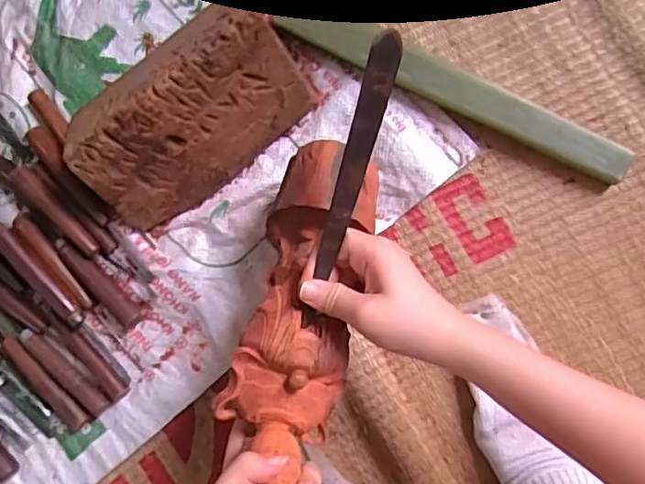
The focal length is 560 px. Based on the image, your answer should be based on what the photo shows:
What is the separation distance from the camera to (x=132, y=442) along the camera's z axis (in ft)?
1.760

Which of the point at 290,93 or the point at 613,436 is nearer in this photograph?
the point at 613,436

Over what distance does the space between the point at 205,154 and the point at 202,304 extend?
0.138 m

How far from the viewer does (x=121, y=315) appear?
534 millimetres

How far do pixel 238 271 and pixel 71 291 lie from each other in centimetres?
16.1

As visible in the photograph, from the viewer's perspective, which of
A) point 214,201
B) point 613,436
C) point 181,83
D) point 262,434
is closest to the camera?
point 613,436

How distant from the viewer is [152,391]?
0.535 m

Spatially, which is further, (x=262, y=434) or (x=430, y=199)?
(x=430, y=199)

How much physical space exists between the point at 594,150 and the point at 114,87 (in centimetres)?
42.5

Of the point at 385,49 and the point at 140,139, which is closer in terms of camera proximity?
the point at 385,49

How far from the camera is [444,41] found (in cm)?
49.0

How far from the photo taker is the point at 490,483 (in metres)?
0.495

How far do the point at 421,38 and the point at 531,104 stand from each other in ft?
0.368

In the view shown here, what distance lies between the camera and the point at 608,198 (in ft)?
1.554

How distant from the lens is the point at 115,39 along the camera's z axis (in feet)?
1.716

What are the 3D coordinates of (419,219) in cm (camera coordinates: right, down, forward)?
(8.7, -2.0, 49.9)

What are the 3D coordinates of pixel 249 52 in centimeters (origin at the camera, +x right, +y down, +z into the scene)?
(-5.9, -15.4, 45.4)

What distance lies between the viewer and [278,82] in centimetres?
47.4

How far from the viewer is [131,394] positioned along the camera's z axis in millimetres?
539

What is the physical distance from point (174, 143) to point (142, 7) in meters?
0.140

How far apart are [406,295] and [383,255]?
0.030m

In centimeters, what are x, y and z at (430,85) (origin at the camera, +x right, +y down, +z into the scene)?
(9.1, -13.2, 47.0)

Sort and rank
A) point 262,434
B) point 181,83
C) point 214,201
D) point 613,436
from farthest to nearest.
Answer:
point 214,201
point 181,83
point 262,434
point 613,436
